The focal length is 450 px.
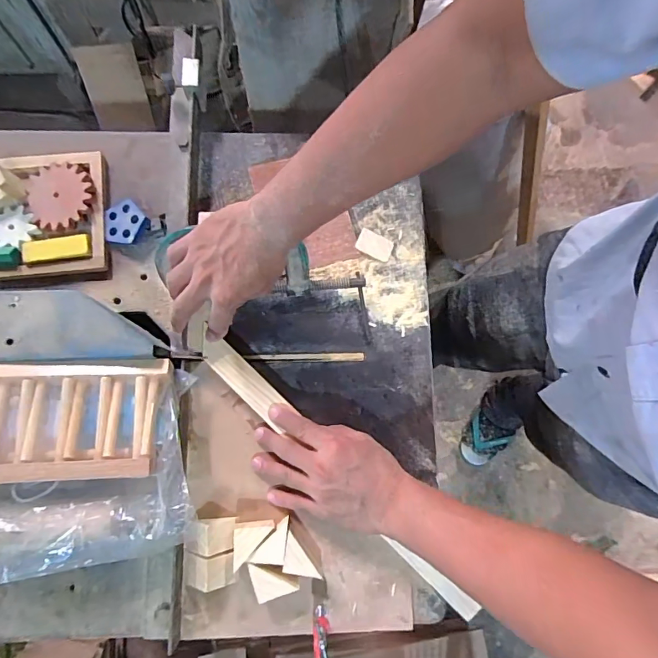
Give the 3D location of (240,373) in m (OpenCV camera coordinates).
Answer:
(-0.102, 0.051, 0.514)

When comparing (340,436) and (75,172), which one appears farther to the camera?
(75,172)

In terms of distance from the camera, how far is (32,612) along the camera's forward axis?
48.8 cm

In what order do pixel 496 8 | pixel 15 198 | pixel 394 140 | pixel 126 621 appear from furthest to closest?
pixel 15 198 → pixel 126 621 → pixel 394 140 → pixel 496 8

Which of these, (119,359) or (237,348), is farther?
(237,348)

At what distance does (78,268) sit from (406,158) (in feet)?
1.398

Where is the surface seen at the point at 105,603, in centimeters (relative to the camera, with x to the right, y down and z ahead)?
(-24.7, 30.3, 49.3)

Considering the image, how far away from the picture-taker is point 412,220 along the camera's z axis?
1.921 ft

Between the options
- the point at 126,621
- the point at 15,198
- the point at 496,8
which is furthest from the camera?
the point at 15,198

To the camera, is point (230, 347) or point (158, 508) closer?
point (158, 508)

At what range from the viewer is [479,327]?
63.3 cm

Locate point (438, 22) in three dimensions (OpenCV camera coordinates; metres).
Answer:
(0.071, -0.199, 0.289)

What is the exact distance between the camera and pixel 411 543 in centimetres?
41.0

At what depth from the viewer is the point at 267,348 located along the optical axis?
55.0cm

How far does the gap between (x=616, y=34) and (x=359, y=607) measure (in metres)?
0.544

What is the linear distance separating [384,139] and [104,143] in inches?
17.10

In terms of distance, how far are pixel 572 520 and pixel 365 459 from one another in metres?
1.084

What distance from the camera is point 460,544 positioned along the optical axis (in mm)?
377

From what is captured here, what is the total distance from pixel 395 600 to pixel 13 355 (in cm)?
48.2

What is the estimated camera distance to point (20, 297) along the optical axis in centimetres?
45.8

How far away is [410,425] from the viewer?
54.1 centimetres

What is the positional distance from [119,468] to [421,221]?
0.450 meters

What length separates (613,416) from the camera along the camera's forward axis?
45.1 cm
